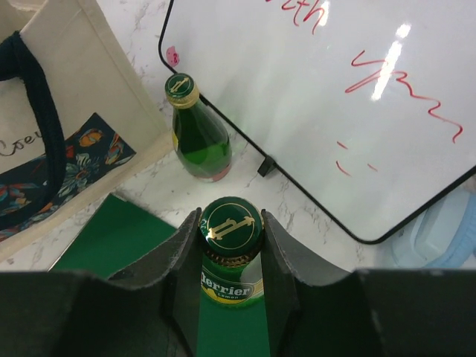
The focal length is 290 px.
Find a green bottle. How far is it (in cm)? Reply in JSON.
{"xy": [201, 137], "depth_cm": 30.2}
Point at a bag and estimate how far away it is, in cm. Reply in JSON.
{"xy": [83, 126], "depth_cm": 27.9}
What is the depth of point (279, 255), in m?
0.090
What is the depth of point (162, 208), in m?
0.403
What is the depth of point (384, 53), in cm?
27.7
